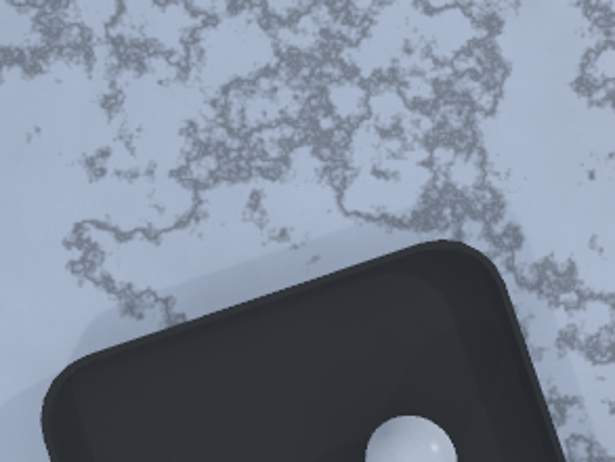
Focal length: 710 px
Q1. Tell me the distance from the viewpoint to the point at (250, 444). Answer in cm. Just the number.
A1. 20.4

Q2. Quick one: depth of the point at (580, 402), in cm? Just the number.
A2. 22.4

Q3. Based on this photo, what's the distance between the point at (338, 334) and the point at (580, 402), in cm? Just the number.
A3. 7.6

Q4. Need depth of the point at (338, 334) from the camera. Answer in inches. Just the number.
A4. 8.3

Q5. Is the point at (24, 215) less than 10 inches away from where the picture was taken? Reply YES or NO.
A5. YES.

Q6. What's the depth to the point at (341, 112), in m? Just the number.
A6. 0.223

